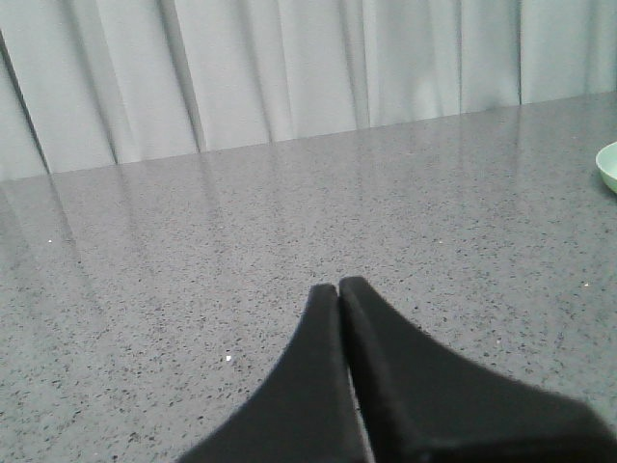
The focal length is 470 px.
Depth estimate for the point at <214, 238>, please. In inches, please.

That's 18.3 inches.

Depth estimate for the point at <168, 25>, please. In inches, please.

That's 25.9 inches.

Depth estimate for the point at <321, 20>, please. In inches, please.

That's 25.7 inches.

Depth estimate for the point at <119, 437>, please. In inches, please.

That's 10.0 inches.

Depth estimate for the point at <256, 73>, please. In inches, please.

That's 27.0 inches.

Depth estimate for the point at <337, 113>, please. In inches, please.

That's 27.8 inches.

